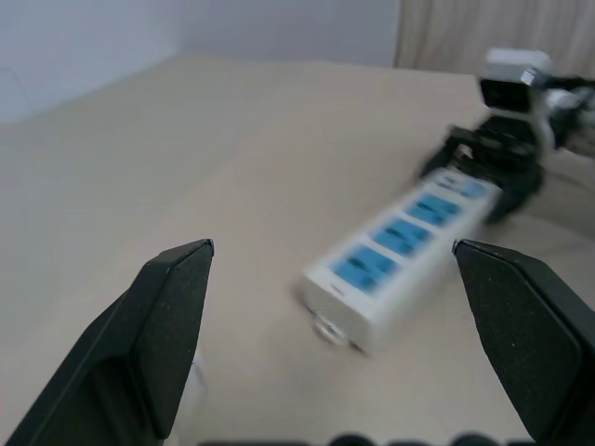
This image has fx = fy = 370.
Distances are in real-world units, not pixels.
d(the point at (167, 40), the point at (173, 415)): 35 inches
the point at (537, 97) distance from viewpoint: 11 inches
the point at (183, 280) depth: 3 inches
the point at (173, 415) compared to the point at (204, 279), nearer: the point at (173, 415)
